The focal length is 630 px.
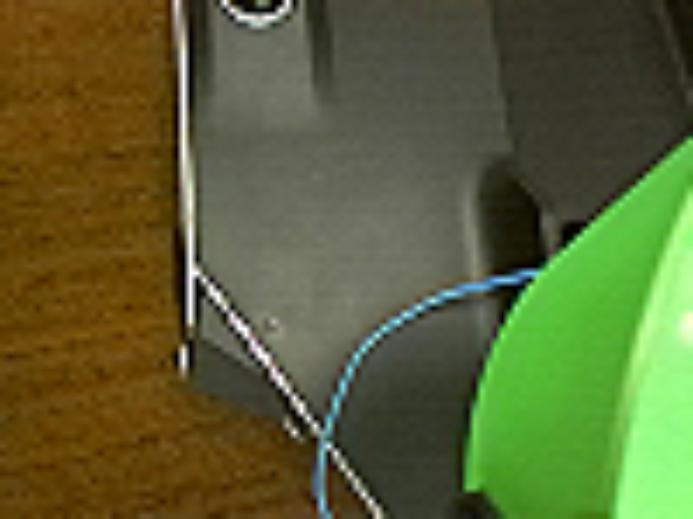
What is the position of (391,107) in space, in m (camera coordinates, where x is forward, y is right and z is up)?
(0.434, 0.032, 0.106)

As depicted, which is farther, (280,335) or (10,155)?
(10,155)

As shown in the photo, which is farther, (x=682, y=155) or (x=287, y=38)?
(x=287, y=38)

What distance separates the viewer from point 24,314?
67.1cm

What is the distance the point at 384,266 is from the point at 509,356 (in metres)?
0.257

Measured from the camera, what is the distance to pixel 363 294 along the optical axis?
400mm

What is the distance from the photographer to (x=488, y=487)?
137 mm

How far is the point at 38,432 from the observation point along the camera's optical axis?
2.097 feet

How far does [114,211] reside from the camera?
0.698 meters

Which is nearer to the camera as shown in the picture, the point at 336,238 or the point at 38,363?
the point at 336,238

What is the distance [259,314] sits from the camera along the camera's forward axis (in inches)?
15.29

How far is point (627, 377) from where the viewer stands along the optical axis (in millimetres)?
104

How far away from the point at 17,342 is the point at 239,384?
385 mm

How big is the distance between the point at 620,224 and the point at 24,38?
2.406ft

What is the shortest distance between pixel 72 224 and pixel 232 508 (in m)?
0.346

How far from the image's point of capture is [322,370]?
0.386 meters

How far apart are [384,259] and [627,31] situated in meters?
0.305

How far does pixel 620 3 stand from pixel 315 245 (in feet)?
1.160

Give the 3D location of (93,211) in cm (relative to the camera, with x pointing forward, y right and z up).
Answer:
(70.6, -27.5, 5.3)

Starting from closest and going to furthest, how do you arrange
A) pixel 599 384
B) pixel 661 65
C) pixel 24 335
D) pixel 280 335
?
1. pixel 599 384
2. pixel 280 335
3. pixel 661 65
4. pixel 24 335

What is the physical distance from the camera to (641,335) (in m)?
0.104

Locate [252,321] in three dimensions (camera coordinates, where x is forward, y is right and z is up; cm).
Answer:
(38.6, -5.6, -3.8)

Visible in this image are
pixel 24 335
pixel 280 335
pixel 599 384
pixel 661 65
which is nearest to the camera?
pixel 599 384
